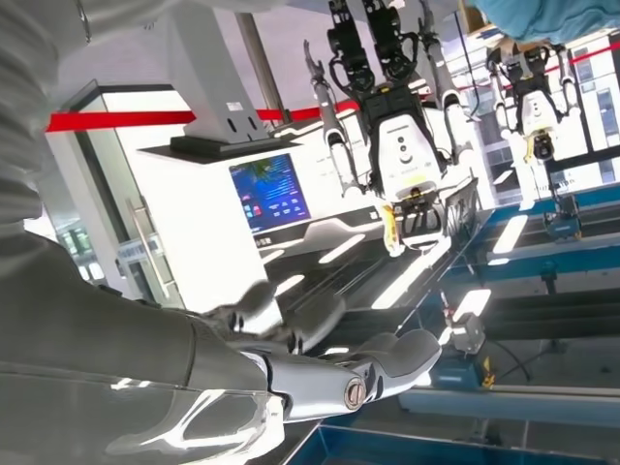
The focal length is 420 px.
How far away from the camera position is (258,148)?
1.33m

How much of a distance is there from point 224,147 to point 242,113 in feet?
0.60

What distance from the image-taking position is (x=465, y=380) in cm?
196.8

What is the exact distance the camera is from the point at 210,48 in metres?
1.35

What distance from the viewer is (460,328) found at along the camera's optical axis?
1985 millimetres

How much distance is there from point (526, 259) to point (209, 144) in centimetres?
336.3

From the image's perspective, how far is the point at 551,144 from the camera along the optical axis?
12.066 feet

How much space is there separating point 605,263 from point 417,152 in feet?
8.25

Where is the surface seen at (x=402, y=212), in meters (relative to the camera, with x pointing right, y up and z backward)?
(0.465, 0.100, -2.082)

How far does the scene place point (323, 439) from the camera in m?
2.27

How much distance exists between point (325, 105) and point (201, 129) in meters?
0.87

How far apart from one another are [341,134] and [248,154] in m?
0.83

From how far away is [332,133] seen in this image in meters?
2.02

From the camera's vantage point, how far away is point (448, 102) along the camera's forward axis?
6.395ft

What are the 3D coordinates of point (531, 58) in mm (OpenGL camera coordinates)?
(1849, 1454, -3414)

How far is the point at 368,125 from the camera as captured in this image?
1.98 meters

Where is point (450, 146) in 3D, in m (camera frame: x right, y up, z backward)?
(0.700, 0.425, -2.049)
